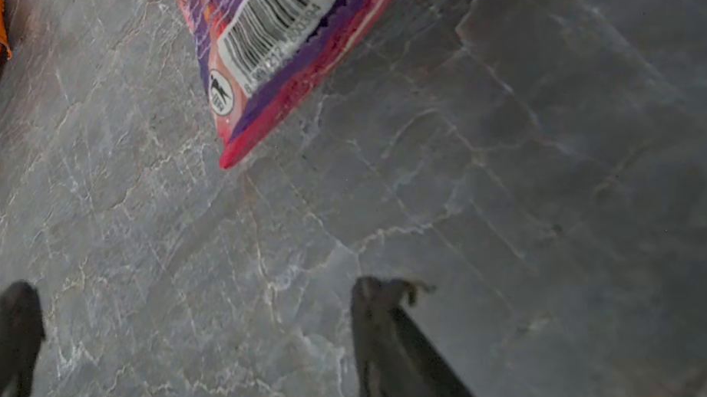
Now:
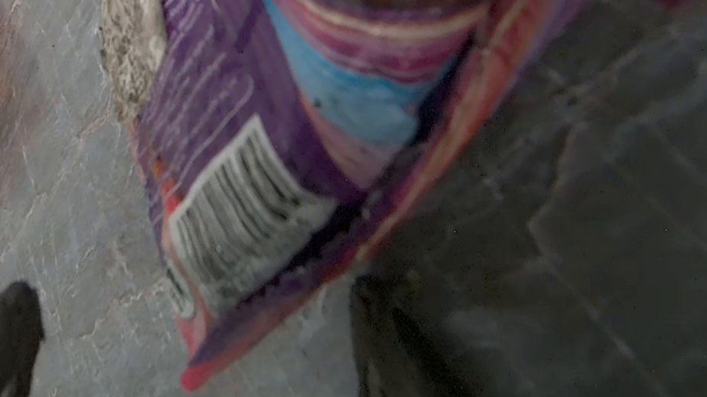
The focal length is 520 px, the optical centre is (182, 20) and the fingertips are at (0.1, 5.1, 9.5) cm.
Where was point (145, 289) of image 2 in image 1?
[174, 151]
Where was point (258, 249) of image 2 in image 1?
[285, 34]
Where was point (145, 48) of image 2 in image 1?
out of view
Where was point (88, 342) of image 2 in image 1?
[119, 209]
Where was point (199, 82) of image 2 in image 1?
out of view
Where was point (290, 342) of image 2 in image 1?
[293, 152]
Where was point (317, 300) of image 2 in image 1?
[316, 108]
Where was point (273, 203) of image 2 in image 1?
out of view
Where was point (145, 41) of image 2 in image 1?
out of view
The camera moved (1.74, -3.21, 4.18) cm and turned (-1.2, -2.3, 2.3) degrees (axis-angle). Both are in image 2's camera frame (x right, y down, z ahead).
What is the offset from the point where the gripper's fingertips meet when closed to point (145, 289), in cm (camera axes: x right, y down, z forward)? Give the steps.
Match in image 1: (174, 151)
Lens distortion: small
Corrected for the turn = (174, 151) rotated by (1.2, 2.3, -2.3) degrees = (200, 139)
Shift in y = 139 - 289 = -150 px
Pixels from centre = 139 - 20 = 119 px
Depth = (focal length * move down - pixels from centre * move ahead) / shift = (520 * (-3.21) - 119 * 4.18) / (-150) = (-1669.2 - 497.42) / (-150) = -2166.62 / (-150) = 14.4 cm
Right of the camera ≈ -1.0 cm
Down from the camera ≈ 7.0 cm
From the fingertips = (right, down, depth) - fingertips = (-1.0, 7.0, 14.4) - (0.1, 5.1, 9.5) = (-1.1, 1.9, 4.9) cm
Would closing now pinch that exact spot? no
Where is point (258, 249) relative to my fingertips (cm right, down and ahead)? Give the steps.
Match in image 1: (285, 34)
Lens distortion: small
Corrected for the turn = (285, 34) rotated by (1.2, 2.3, -2.3) degrees = (307, 19)
Shift in y = 19 - 249 = -230 px
Pixels from centre = 19 - 20 = -1 px
Depth = (focal length * move down - pixels from centre * move ahead) / shift = (520 * (-3.21) - (-1) * 4.18) / (-230) = (-1669.2 - (-4.18)) / (-230) = -1665.02 / (-230) = 7.2 cm
Right of the camera ≈ 1.1 cm
Down from the camera ≈ 3.0 cm
From the fingertips = (right, down, depth) - fingertips = (1.1, 3.0, 7.2) - (0.1, 5.1, 9.5) = (1.0, -2.1, -2.3) cm
Would closing now pinch that exact spot? no
